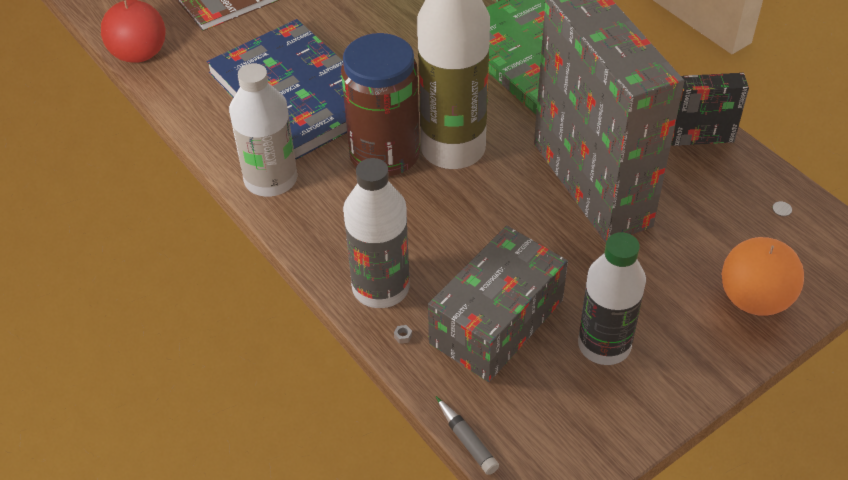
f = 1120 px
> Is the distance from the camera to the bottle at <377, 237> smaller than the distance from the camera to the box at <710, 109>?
yes
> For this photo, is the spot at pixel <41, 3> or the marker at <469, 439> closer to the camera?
the marker at <469, 439>
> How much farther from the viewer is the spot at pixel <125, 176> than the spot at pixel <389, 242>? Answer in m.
1.50 metres
